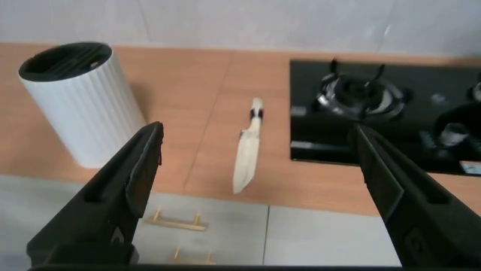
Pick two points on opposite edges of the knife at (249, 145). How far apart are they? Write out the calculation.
Physical size ≈ 4.3 cm
Edges: (238, 144), (258, 147)
Apparent size = √((258 − 238)² + (147 − 144)²) = 20 px
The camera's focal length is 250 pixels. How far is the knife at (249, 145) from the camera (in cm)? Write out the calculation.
Depth = focal length × physical size / apparent size = 250 × 4.3 / 20 = 53.8 cm
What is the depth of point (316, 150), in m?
0.528
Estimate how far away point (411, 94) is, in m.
0.653
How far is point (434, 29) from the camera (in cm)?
78.8
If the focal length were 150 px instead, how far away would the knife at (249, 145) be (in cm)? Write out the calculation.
Depth = focal length × physical size / apparent size = 150 × 4.3 / 20 = 32.2 cm
